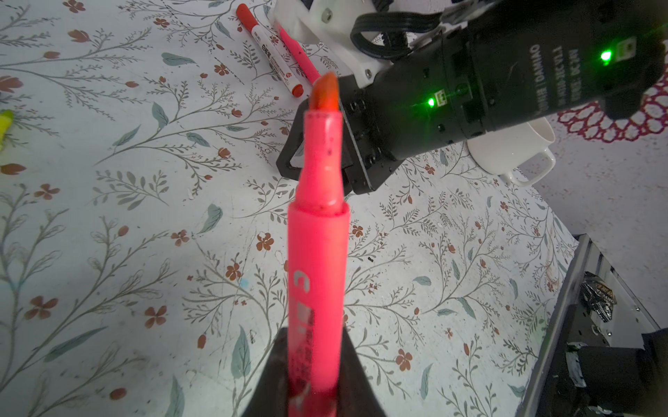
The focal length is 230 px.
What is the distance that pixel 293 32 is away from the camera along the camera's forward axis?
0.16 m

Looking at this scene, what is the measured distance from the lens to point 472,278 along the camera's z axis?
30.3 cm

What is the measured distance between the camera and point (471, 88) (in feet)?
0.37

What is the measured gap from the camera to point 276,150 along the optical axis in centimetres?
26.1

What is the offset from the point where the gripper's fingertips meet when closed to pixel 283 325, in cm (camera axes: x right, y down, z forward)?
(-2.5, 4.2, 10.0)

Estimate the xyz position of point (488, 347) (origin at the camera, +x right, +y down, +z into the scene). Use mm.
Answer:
(202, 153, 269)

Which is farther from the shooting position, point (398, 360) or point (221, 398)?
point (398, 360)

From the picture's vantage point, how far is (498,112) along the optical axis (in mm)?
113

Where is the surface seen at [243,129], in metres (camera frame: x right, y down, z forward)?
(-0.077, -0.078, 0.256)

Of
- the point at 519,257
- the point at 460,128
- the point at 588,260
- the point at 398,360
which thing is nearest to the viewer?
the point at 460,128

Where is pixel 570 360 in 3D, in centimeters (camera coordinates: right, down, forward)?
(31.9, 18.0, 29.1)

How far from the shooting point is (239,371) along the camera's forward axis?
6.74 inches

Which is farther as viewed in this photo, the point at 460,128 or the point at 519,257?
the point at 519,257

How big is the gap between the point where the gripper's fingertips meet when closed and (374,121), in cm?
12.2

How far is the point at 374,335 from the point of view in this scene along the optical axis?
0.726 feet

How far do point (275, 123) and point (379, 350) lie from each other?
248 millimetres

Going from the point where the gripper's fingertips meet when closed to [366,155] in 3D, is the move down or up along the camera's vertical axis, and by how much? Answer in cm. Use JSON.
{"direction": "up", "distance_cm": 8.0}

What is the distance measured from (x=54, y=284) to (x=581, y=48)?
29.7 centimetres

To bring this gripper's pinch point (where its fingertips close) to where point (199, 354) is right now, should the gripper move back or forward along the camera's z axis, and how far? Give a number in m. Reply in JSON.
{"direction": "forward", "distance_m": 0.072}

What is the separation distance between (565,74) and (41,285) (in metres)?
0.30

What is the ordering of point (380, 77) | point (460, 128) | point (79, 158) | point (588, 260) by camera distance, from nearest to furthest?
point (460, 128) < point (380, 77) < point (79, 158) < point (588, 260)

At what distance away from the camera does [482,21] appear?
0.11 m

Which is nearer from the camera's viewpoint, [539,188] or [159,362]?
[159,362]

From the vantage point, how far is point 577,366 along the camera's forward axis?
0.29 m

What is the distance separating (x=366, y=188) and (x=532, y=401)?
0.32 metres

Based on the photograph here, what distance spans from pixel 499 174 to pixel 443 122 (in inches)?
15.69

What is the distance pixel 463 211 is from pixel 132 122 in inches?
16.54
